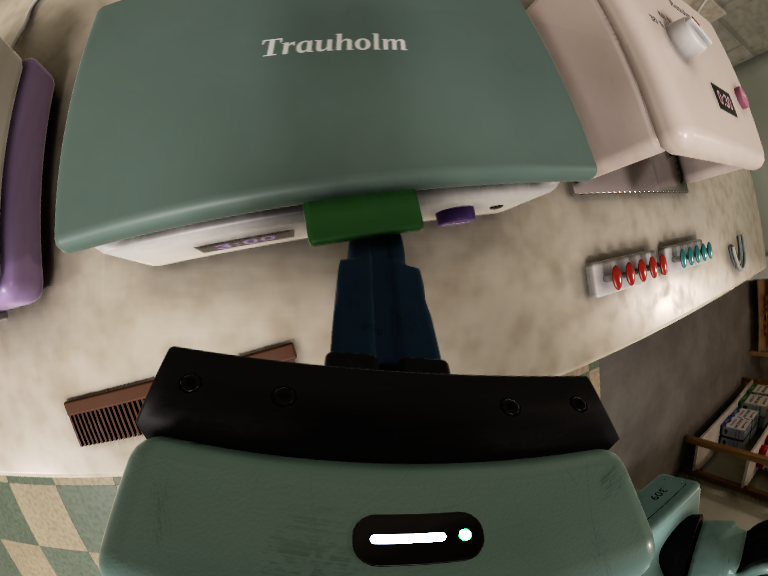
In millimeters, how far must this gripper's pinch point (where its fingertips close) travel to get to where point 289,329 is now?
82

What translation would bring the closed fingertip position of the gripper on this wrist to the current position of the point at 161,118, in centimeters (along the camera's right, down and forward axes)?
(-8.0, -5.1, -4.5)

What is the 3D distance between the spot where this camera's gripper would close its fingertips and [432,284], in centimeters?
8.3

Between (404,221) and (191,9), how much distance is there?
14.5cm

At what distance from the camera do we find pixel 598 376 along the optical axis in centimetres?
129.6

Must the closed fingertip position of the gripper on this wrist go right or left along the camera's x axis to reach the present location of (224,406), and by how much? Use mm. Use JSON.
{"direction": "left", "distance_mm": 22}

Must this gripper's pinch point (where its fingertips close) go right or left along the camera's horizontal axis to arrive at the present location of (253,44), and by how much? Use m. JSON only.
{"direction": "left", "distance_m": 0.050}

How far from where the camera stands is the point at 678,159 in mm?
294

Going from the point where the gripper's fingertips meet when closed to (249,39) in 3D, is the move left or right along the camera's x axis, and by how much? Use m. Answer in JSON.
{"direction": "left", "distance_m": 0.052}

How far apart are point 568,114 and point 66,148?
0.763ft

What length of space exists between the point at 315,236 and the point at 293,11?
10.9 cm

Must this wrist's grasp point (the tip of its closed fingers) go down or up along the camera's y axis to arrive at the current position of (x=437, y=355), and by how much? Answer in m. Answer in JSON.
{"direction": "down", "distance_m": 0.031}

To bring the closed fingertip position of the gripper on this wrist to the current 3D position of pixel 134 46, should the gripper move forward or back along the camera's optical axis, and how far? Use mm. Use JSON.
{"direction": "back", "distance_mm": 46}

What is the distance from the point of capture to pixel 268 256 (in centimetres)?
20.3

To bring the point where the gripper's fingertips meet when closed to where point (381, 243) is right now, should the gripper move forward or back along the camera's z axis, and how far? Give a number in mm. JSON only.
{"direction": "back", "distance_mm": 20}

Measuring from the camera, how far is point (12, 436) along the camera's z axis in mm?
147

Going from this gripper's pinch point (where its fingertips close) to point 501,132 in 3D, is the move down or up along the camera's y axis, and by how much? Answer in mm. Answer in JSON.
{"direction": "up", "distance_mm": 53}

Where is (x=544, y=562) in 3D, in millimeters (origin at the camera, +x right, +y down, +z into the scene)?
(24, 41, 39)

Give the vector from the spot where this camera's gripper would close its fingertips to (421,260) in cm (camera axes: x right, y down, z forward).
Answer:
(2.9, -0.3, 7.3)

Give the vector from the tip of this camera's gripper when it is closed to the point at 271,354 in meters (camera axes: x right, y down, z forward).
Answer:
(-0.060, 0.052, 0.045)
